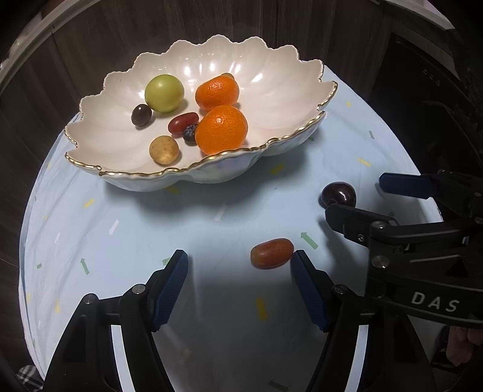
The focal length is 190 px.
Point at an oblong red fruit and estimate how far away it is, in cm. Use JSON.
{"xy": [272, 252], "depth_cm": 11.6}
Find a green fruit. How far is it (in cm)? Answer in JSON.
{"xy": [164, 93], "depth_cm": 16.8}
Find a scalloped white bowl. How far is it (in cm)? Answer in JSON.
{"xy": [272, 69], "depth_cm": 20.2}
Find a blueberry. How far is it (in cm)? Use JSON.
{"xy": [189, 133], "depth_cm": 16.2}
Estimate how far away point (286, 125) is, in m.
0.158
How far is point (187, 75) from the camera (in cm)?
22.6
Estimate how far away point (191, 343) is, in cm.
9.7
